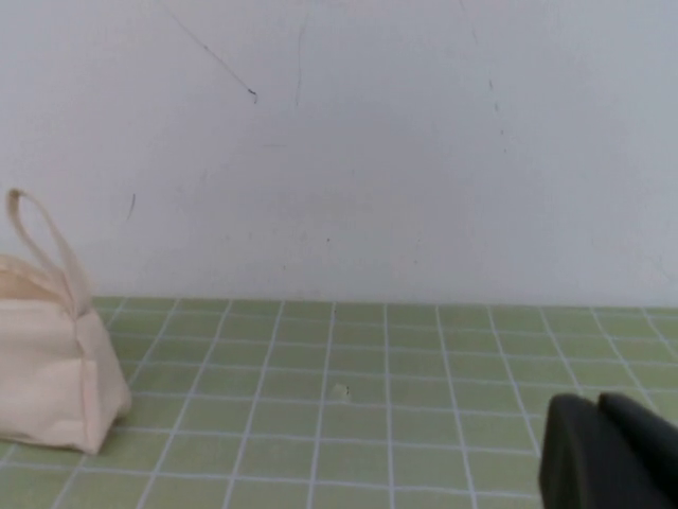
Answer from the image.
* **the spot at (663, 252) farther than the pencil case seen at (48, 371) by:** 9 inches
* **the wall seen at (371, 148) depth (from camera):** 23 inches
* **the spot at (250, 443)/the spot at (373, 269) closer to camera:** The spot at (250, 443)
* **the spot at (558, 94) z distance from camera:** 22 inches
